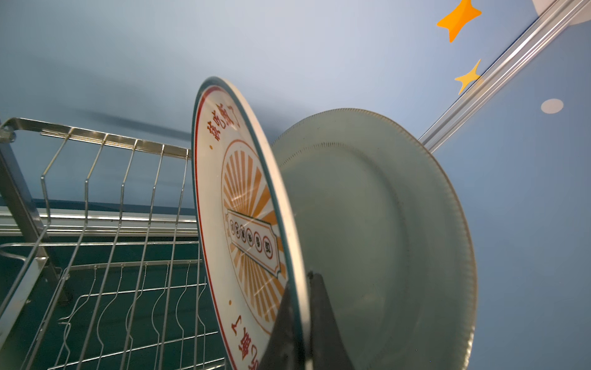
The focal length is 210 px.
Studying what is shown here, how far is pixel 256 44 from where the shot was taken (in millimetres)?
270

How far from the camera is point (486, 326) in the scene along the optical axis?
0.43 meters

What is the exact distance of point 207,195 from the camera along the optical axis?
201 millimetres

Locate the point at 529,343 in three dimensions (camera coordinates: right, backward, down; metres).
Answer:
(0.400, -0.379, 0.254)

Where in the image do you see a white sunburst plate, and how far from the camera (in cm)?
(241, 223), 16.8 cm

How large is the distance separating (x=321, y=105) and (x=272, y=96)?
0.09 m

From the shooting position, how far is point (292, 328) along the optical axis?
0.07m

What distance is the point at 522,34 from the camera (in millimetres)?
375

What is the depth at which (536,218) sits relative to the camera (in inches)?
14.92

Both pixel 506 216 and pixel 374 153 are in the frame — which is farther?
pixel 506 216

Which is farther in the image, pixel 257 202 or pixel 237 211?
pixel 237 211

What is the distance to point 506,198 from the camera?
0.41m

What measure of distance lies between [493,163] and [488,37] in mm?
229

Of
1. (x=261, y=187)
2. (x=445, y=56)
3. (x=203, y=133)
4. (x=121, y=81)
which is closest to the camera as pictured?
(x=261, y=187)

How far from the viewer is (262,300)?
15.5 cm

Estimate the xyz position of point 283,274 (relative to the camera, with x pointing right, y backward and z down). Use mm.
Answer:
(-7, -127, 49)

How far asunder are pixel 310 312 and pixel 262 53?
0.30m

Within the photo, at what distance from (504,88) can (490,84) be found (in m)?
0.03

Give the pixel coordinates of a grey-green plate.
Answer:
(367,240)
